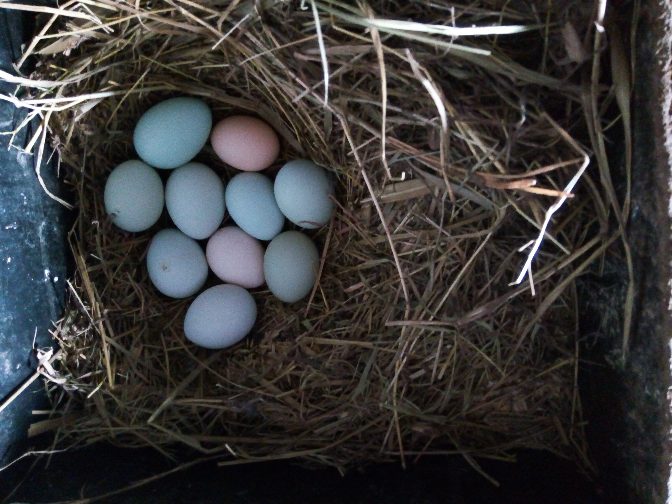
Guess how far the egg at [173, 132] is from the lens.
About 501 millimeters from the camera.
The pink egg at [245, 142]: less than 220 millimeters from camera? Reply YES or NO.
NO
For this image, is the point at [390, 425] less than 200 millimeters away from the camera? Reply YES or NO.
NO
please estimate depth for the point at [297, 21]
About 456 millimeters from the camera.
